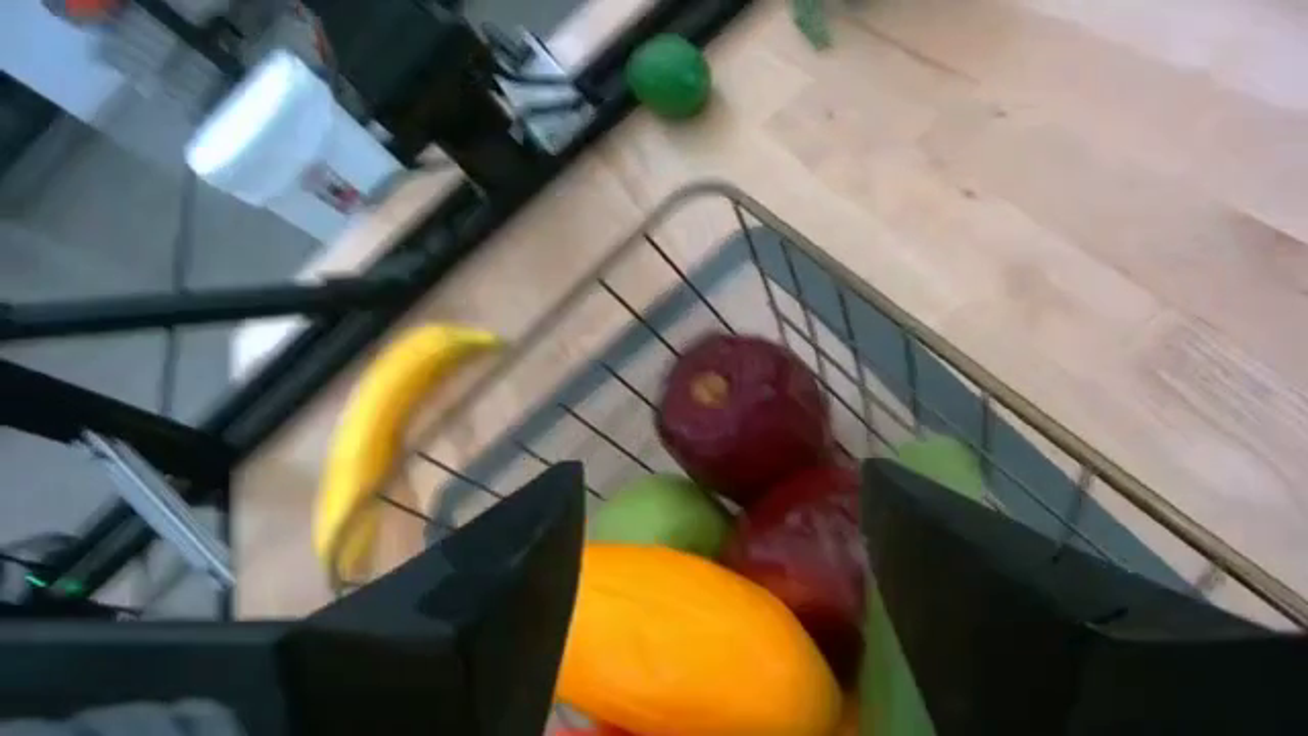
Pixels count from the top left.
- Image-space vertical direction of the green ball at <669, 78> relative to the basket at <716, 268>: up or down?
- Up.
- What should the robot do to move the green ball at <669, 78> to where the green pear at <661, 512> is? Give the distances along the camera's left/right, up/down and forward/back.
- 7 mm left, then 255 mm down, then 179 mm back.
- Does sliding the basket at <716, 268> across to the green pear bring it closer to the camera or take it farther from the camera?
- Closer.
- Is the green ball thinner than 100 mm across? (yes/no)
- Yes.
